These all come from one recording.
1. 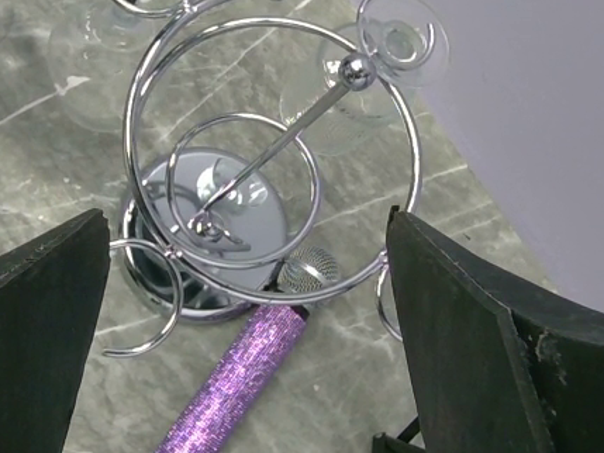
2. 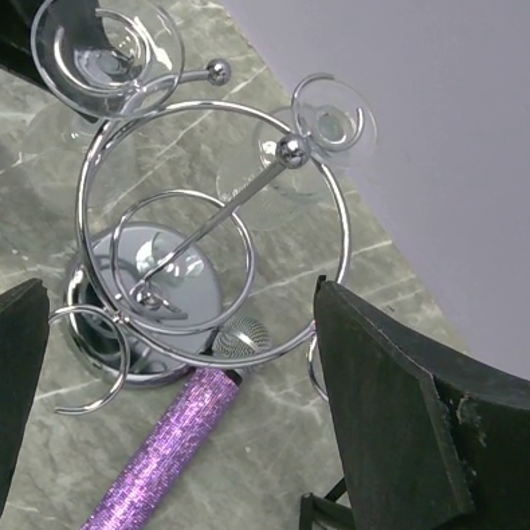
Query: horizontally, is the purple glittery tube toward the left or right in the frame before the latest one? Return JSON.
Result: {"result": "left"}
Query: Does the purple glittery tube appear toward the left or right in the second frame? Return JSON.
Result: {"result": "left"}
